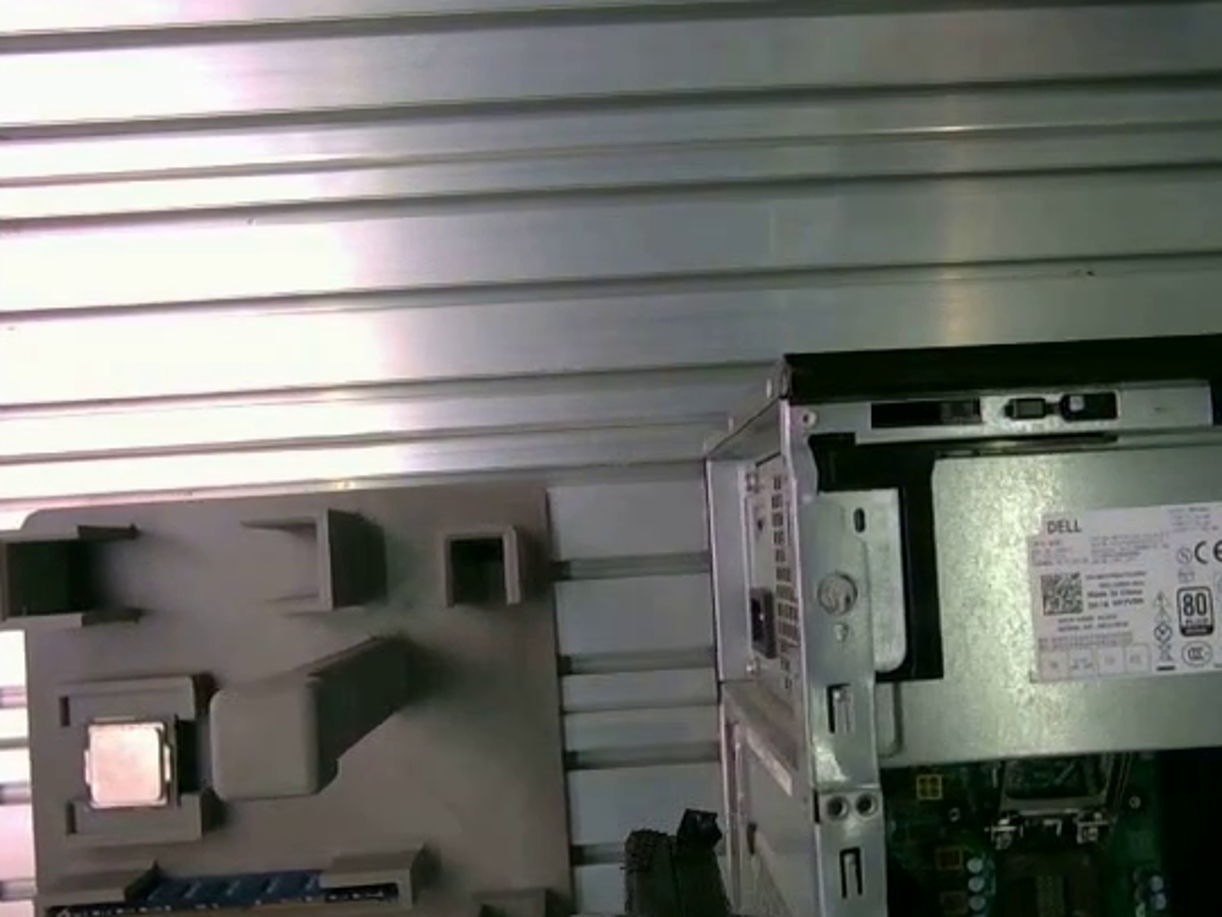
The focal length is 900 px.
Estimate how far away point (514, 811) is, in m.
0.371
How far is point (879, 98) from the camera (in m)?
0.389
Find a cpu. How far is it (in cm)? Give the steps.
Position in the image: (127, 764)
Opposite edges: (84, 766), (170, 763)
Size in the image = √((170 − 84)² + (766 − 763)²) = 86 px
Actual size ≈ 3.4 cm
Depth = focal length × actual size ÷ size in the image = 900 × 3.4 ÷ 86 = 35.6 cm
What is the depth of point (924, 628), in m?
0.212
